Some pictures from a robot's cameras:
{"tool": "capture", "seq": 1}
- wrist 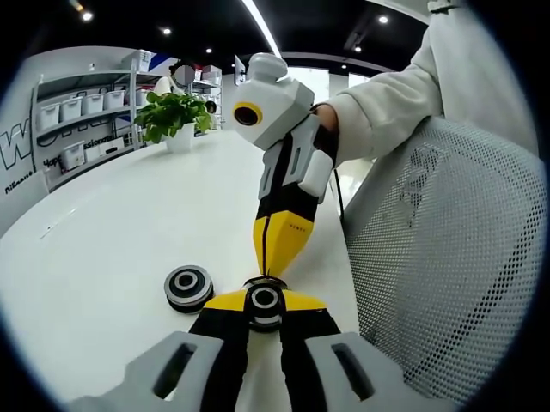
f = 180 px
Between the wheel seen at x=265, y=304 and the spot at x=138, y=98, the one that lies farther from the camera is the spot at x=138, y=98.
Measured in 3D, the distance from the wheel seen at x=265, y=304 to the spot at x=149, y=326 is 10.3 centimeters.
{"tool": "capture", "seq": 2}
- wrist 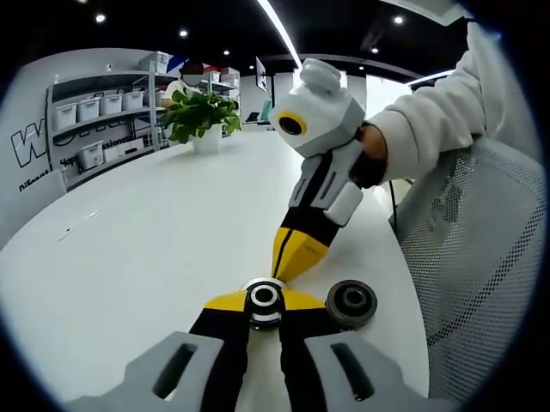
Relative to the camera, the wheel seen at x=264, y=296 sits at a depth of 12.7 centimeters.
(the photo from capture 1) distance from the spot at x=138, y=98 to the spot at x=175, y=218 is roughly 272.2 centimeters
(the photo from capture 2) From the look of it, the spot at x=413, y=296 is 12.1 centimeters from the camera.
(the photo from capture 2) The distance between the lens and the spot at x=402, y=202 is 23.5 centimeters.
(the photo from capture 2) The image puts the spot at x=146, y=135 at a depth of 213.9 centimeters.
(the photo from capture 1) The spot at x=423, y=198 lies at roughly 14.5 centimeters from the camera.
